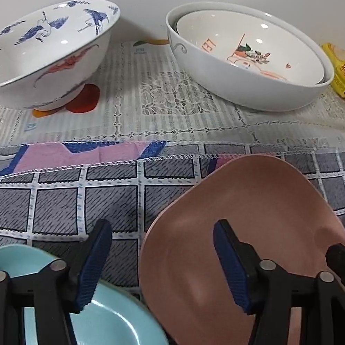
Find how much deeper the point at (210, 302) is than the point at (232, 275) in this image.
1.5 inches.
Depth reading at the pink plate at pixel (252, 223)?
5.8 inches.
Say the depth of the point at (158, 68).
9.4 inches.
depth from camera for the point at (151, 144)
6.7 inches.
